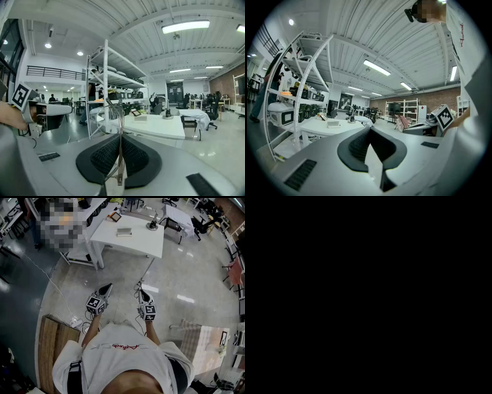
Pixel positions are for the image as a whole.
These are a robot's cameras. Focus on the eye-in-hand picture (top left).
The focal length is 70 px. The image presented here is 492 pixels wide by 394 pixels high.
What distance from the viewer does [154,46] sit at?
6.736 ft

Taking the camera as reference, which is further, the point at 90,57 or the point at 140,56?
the point at 140,56

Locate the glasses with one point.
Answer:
[120,165]

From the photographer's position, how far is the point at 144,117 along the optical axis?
80.2 centimetres

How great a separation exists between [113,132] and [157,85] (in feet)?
17.021

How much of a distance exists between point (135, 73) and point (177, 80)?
162.93 inches

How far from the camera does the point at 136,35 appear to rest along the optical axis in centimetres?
164.1

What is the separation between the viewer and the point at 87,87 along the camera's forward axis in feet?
4.007

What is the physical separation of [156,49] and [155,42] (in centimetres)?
36.4

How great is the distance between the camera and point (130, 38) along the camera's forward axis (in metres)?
1.762

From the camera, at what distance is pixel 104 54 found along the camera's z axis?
88.9cm

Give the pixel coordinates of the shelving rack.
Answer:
(109, 87)

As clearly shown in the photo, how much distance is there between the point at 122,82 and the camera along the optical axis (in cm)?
164.7

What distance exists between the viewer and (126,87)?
2.140m

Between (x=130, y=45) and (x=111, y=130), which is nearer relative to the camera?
(x=111, y=130)

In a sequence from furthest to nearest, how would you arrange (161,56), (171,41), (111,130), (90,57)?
1. (161,56)
2. (171,41)
3. (90,57)
4. (111,130)

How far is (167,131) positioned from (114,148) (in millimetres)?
582

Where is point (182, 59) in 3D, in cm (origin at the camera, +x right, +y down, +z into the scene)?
(298.0, -191.6, 255.9)

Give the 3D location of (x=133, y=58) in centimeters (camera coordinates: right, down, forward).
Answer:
(45.6, -171.6, 273.5)
